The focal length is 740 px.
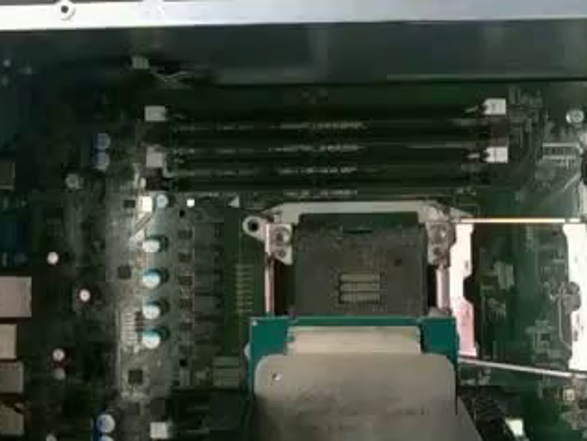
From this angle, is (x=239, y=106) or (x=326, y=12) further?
(x=239, y=106)

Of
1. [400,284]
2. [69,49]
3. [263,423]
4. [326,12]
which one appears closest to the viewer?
[263,423]

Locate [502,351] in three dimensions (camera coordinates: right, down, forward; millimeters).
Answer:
(92, 57, 330)

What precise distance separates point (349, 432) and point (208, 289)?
17.6cm

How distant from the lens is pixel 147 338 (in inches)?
12.93

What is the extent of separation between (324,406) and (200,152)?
19.0 cm

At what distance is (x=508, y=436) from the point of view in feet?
0.442

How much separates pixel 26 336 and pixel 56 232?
0.047 metres

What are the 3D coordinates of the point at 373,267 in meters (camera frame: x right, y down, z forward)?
(0.035, 0.020, 0.327)

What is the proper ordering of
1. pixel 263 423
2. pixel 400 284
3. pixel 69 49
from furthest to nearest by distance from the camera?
1. pixel 400 284
2. pixel 69 49
3. pixel 263 423

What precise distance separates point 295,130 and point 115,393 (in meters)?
0.142

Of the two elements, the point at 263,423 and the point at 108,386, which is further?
the point at 108,386

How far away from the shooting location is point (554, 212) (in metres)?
0.327

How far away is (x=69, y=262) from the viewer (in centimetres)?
33.6

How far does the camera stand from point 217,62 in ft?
0.995

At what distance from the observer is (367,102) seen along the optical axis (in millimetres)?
328

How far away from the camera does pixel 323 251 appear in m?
0.328

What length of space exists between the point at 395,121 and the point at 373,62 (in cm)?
4.3

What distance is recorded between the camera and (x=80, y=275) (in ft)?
1.103

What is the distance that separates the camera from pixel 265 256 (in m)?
0.329

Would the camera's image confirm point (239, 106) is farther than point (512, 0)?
Yes

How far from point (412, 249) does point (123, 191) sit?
0.132 meters

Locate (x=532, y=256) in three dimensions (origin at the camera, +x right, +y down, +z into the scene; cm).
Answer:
(10.6, 1.6, 32.9)
